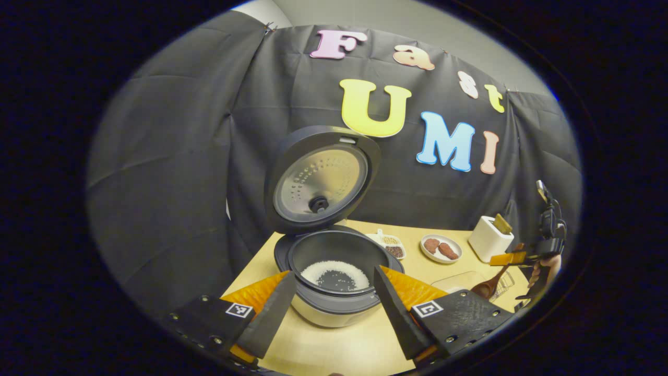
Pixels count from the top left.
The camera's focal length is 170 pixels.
<question>Between point x=310, y=191 and point x=210, y=139, how far is it? [centimeters]</question>
<answer>65.8</answer>
<question>how far is point x=296, y=167 from point x=293, y=196 in real life
[centimeters]</question>
<answer>8.2</answer>
<question>If I'm looking through this camera, how far away is point x=253, y=105? [centimeters]</question>
<answer>68.9</answer>
